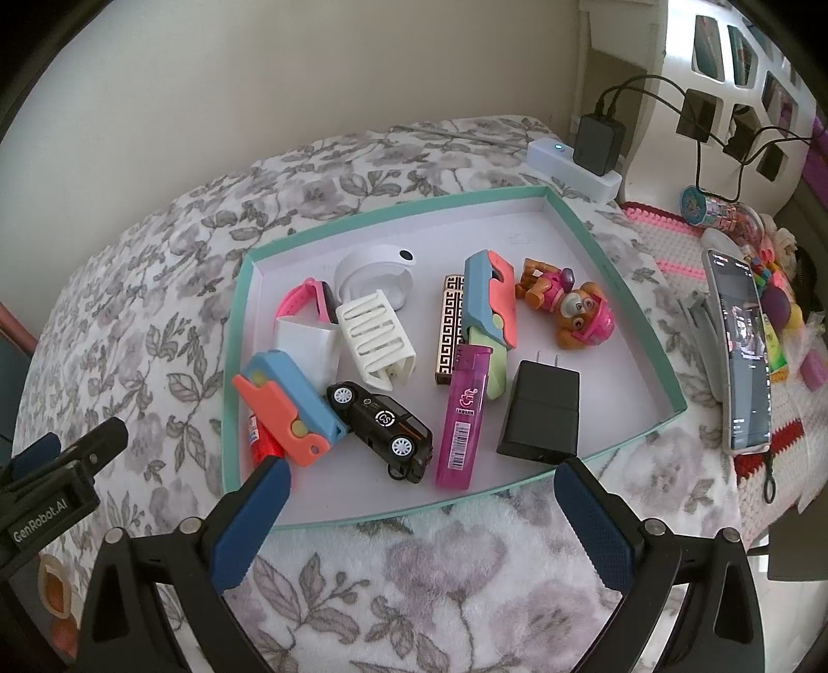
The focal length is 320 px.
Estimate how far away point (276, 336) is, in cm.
18.1
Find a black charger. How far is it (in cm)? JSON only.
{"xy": [541, 409], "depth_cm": 16.1}
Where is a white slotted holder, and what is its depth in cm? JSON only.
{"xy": [375, 336], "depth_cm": 17.0}
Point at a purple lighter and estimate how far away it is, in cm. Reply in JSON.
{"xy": [462, 414], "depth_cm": 16.7}
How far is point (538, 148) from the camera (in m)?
0.29
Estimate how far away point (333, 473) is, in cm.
18.6
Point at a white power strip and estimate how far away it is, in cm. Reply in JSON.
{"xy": [574, 165], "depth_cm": 27.4}
